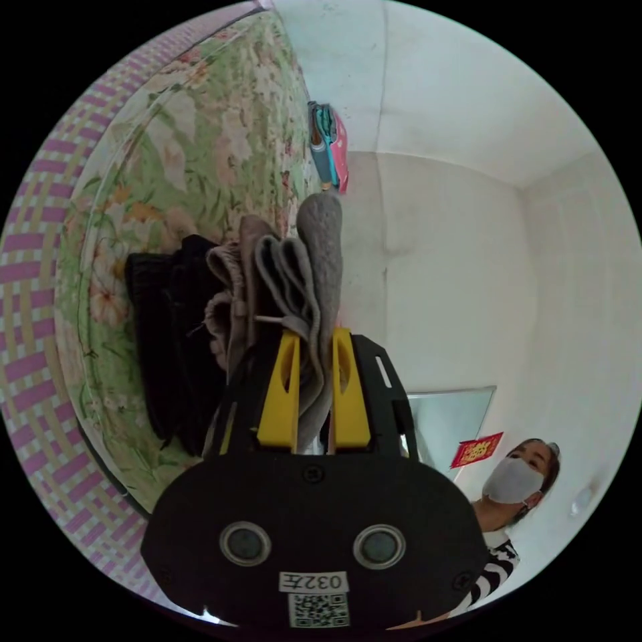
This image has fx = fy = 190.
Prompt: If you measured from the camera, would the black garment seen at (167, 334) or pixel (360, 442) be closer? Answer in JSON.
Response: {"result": "pixel (360, 442)"}

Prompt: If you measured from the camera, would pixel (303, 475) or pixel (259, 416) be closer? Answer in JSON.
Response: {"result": "pixel (303, 475)"}

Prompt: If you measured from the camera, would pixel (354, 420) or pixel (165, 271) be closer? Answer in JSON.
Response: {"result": "pixel (354, 420)"}

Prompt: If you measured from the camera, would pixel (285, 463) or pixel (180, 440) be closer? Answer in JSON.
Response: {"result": "pixel (285, 463)"}

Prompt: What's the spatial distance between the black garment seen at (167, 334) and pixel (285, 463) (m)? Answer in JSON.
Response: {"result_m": 0.139}

